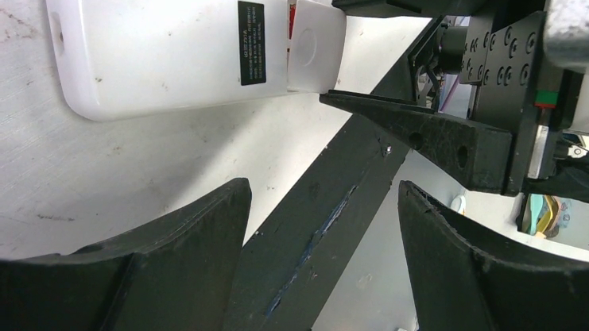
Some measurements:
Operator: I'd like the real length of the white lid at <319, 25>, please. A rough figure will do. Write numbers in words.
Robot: five centimetres
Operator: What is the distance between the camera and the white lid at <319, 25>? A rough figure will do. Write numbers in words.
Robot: nineteen centimetres
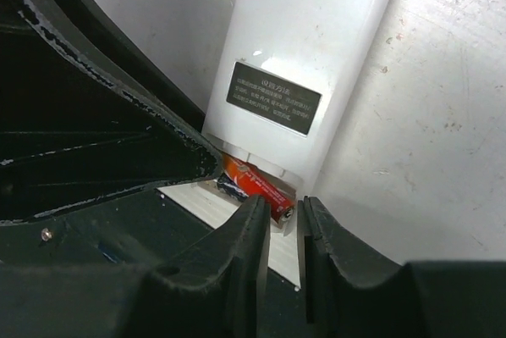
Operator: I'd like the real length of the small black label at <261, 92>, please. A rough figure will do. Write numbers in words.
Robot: four centimetres
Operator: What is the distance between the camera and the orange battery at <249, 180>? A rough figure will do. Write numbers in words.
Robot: fifteen centimetres
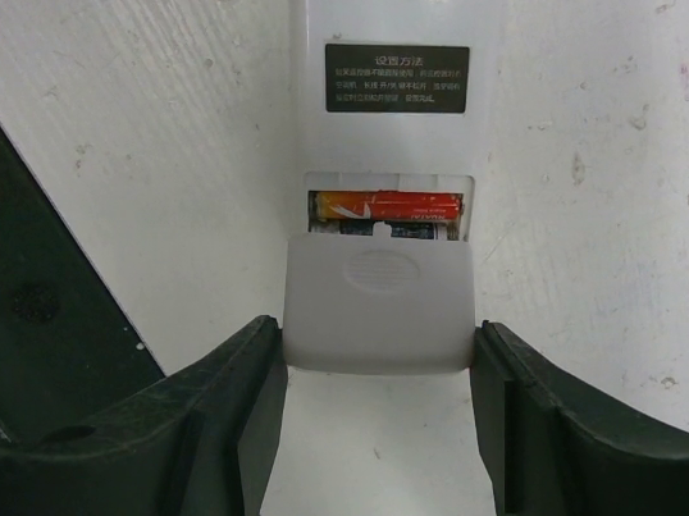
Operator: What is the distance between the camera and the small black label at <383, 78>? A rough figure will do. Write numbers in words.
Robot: fourteen centimetres
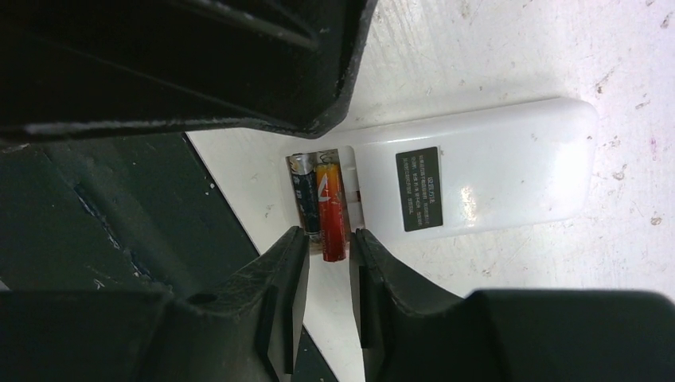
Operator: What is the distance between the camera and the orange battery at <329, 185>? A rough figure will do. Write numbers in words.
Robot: fourteen centimetres
